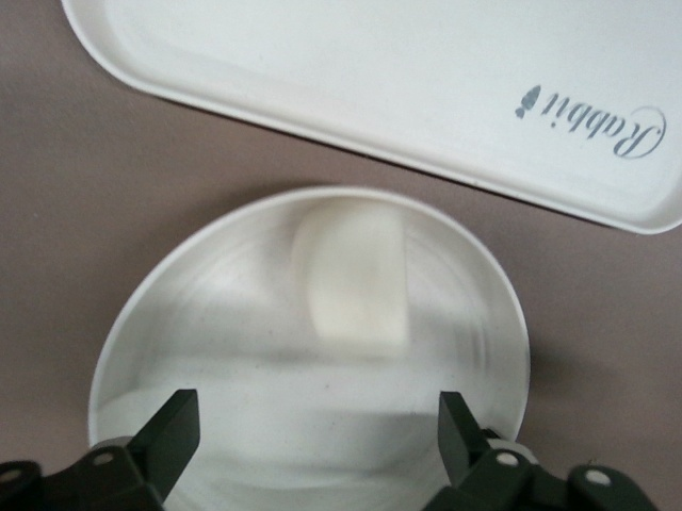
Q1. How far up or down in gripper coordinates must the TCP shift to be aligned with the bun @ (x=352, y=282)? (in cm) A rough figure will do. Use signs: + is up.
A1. 5

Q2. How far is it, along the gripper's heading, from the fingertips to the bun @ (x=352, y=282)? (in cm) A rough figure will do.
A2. 2

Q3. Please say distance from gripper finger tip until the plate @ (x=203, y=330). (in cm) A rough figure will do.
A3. 6

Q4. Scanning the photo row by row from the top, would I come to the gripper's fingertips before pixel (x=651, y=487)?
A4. Yes

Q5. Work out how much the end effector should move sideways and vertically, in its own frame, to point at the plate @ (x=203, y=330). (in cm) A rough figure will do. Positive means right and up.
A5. (-5, 3)

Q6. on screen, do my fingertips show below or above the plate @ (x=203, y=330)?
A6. Below

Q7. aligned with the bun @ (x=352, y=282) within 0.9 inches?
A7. No

